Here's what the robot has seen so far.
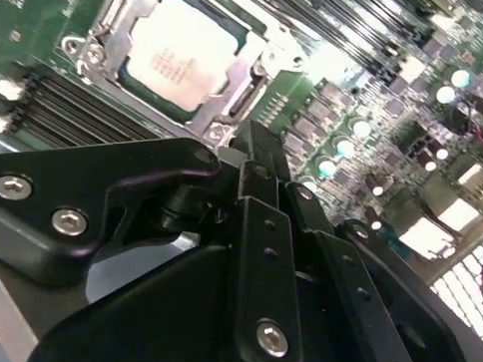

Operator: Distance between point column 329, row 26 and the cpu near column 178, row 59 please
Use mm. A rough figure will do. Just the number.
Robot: 72
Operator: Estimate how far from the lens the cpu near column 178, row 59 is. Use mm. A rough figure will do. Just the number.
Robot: 183
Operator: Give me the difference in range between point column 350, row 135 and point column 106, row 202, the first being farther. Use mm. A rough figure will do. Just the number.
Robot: 129
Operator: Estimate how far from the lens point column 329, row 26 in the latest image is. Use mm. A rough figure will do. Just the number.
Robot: 181
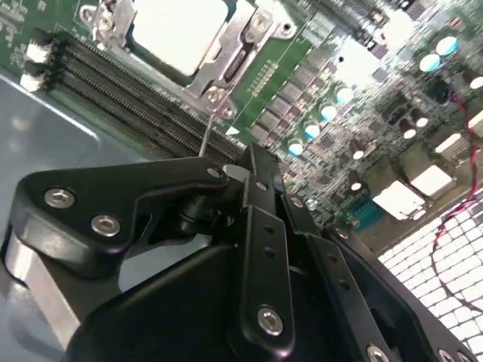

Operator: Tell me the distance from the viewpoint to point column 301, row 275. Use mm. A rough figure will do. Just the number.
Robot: 91
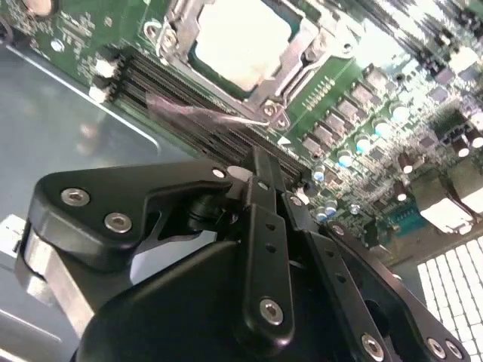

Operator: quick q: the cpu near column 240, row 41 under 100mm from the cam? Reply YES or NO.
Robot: NO
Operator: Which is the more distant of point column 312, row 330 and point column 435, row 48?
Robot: point column 435, row 48
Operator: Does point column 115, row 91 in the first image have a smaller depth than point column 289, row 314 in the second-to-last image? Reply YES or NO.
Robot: NO
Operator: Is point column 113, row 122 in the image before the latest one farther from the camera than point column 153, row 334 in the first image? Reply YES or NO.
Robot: YES
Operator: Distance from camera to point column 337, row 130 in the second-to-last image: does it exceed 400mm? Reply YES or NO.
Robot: NO
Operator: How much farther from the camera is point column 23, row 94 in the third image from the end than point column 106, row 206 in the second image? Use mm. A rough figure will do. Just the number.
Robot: 113
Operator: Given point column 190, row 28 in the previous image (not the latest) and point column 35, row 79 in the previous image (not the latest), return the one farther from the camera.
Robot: point column 35, row 79 in the previous image (not the latest)
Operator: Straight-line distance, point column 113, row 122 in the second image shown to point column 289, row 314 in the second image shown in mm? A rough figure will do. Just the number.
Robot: 186
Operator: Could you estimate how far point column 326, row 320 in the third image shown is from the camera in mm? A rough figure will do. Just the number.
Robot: 73
